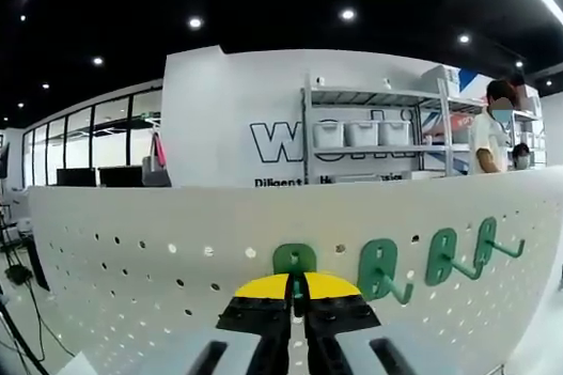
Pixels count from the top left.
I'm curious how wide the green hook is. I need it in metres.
0.025 meters

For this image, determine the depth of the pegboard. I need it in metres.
0.122 meters

